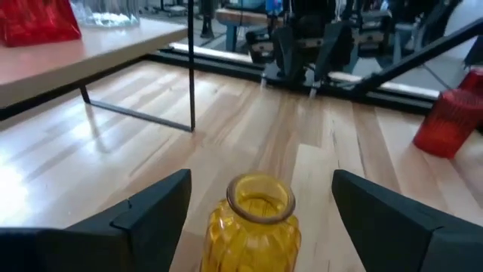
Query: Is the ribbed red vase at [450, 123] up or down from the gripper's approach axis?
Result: down
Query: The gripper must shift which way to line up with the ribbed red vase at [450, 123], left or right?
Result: right
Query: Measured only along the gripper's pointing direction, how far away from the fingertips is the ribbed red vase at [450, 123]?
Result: 9.4 inches
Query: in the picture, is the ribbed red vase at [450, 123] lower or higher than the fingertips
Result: higher
